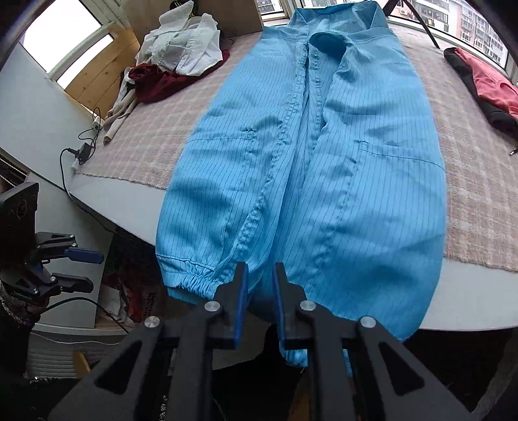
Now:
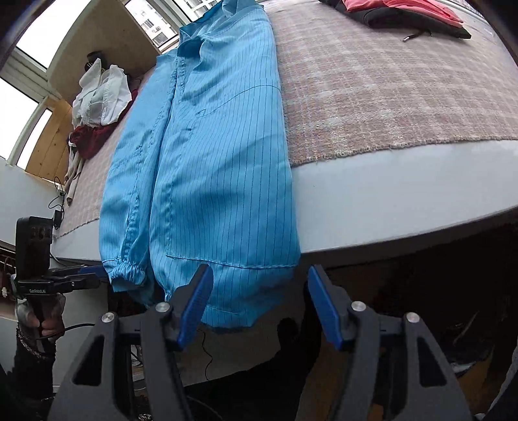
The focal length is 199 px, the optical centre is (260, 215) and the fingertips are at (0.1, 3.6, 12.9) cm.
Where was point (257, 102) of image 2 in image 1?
[439, 188]
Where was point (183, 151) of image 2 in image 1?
[349, 189]
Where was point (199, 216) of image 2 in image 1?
[363, 280]
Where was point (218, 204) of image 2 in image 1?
[389, 278]
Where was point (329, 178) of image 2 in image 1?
[451, 276]
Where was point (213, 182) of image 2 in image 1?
[396, 258]
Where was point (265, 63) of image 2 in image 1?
[436, 133]
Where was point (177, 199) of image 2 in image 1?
[341, 250]
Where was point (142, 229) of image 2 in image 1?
[256, 251]
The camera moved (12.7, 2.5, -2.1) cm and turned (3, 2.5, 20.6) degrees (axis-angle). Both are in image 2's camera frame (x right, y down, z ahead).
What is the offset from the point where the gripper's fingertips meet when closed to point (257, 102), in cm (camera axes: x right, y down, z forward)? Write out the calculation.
Match in image 1: (439, 188)
Lens distortion: too large to triangulate
Estimated depth ≈ 14.0 cm
Right of the camera ≈ -0.2 cm
Down from the camera ≈ -8.9 cm
From the fingertips = (right, down, depth) - fingertips = (-0.2, -8.9, 14.0) - (0.1, 3.6, 12.9) = (-0.3, -12.5, 1.1) cm
Between the fingers? no
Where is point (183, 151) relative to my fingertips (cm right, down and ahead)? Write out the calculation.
Match in image 1: (349, 189)
Lens distortion: too large to triangulate
Estimated depth ≈ 16.7 cm
Right of the camera ≈ -7.1 cm
Down from the camera ≈ -5.9 cm
From the fingertips = (right, down, depth) - fingertips = (-7.1, -5.9, 16.7) - (0.1, 3.6, 12.9) = (-7.2, -9.5, 3.8) cm
Between the fingers? no
